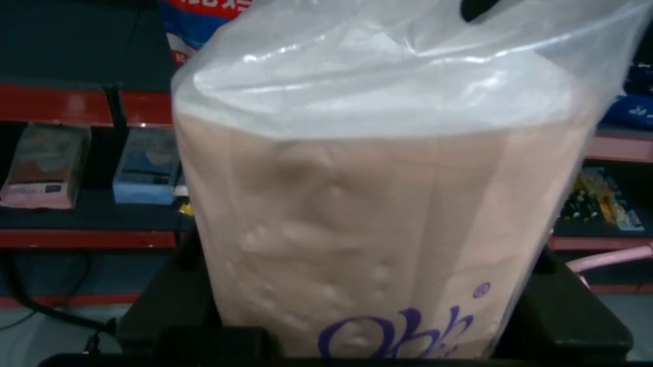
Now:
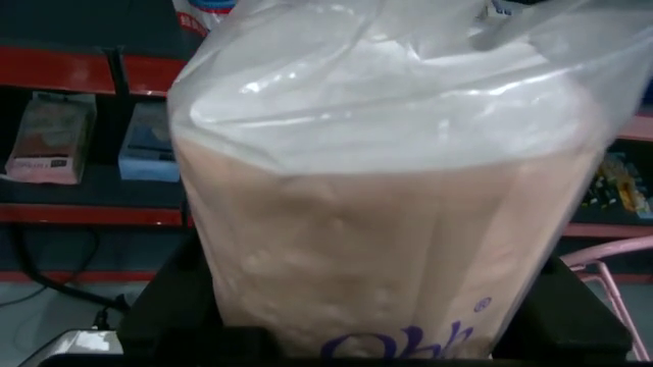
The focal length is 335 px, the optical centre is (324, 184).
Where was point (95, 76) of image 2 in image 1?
[91, 110]
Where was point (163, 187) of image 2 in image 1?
[157, 210]
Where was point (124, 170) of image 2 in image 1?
[119, 194]
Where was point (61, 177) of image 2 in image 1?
[56, 202]
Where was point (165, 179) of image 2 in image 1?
[159, 202]
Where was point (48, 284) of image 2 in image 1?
[38, 309]
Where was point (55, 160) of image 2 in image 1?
[50, 186]
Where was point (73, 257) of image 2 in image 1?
[65, 281]
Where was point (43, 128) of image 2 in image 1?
[38, 155]
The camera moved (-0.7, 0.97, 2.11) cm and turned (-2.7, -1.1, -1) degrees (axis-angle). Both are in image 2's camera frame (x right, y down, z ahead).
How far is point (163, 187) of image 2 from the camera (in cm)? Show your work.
Match in image 1: (157, 210)
Lens distortion: small
With the camera's turn undone = (157, 210) rotated by (2.7, 1.1, 1) degrees = (165, 191)
Disparity in y = 191 − 187 = 4 px, too small to triangulate
Estimated depth ≈ 70.8 cm
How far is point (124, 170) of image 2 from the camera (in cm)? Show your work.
Match in image 1: (119, 194)
Lens distortion: small
With the camera's turn undone = (119, 194) rotated by (2.7, 1.1, 1) degrees = (128, 175)
Disparity in y = 175 − 170 = 5 px, too small to triangulate
Estimated depth ≈ 68.6 cm
